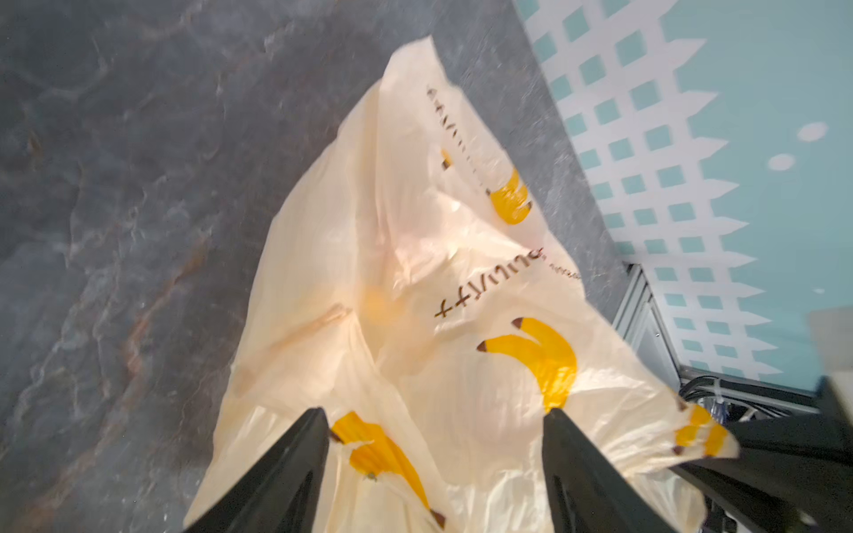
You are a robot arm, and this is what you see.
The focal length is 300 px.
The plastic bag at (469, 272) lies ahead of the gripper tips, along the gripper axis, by 0.082m.
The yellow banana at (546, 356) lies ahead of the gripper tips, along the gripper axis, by 0.048m.
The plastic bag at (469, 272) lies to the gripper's right.
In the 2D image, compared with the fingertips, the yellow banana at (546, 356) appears higher.
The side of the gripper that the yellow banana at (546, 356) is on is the right.
